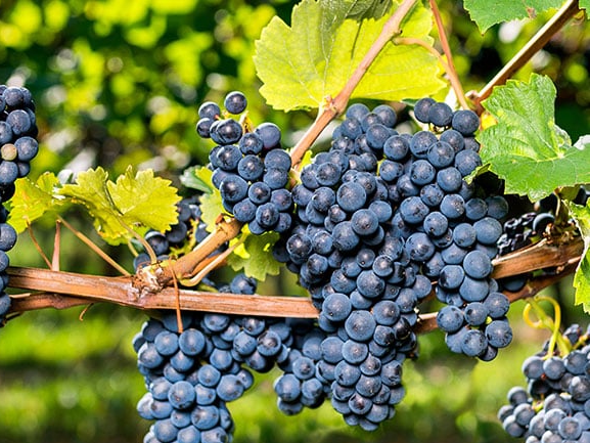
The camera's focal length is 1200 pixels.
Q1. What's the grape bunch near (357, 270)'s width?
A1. 0.067 m

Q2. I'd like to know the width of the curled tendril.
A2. 0.016 m

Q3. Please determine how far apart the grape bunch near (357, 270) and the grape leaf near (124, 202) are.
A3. 0.134 m

